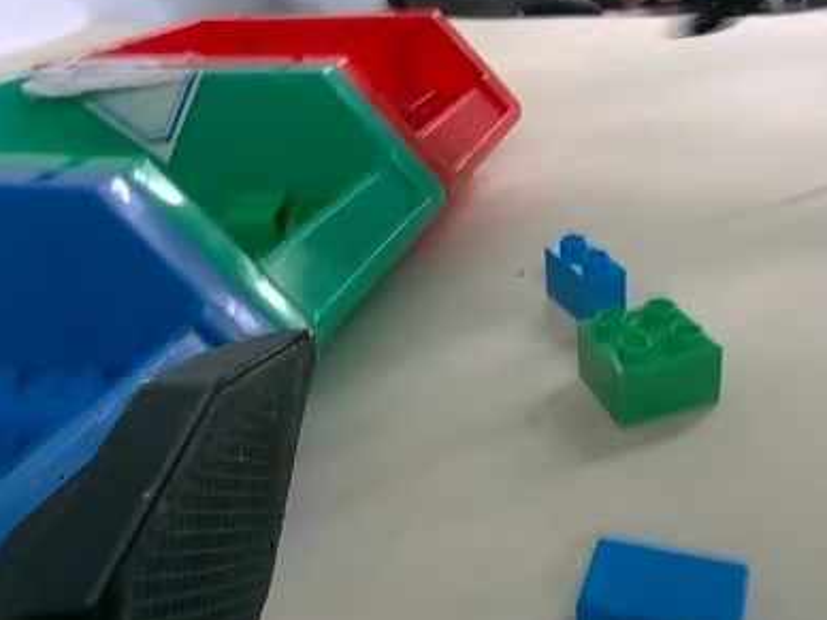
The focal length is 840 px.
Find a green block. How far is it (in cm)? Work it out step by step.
Location: (649, 361)
Endpoints: (583, 376), (713, 343)
Apparent size = √((713 − 583)² + (376 − 343)²) = 134 px
Physical size ≈ 4.0 cm
Distance from the camera = focal length × physical size / apparent size = 840 × 4.0 / 134 = 25.1 cm
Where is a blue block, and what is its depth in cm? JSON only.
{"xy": [657, 612], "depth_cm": 16.0}
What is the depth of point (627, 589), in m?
0.165
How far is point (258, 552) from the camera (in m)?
0.082
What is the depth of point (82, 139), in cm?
34.1
